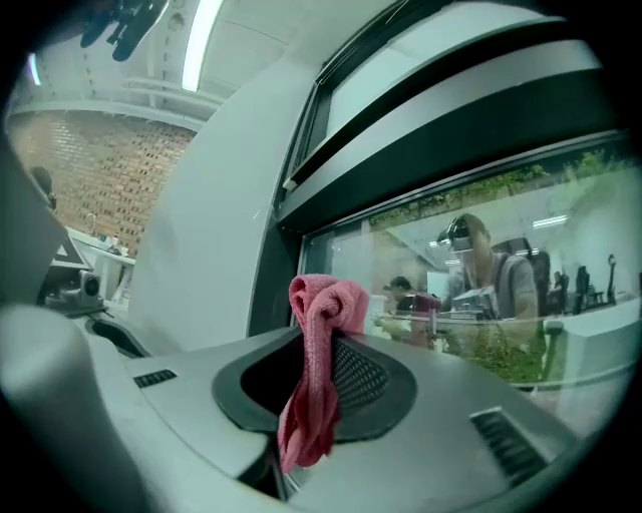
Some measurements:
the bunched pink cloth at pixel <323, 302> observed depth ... 0.09 m
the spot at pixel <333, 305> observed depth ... 0.09 m
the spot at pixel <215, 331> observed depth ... 0.28 m
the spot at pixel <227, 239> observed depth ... 0.32 m
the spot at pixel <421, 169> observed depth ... 0.14 m
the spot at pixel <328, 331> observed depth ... 0.09 m
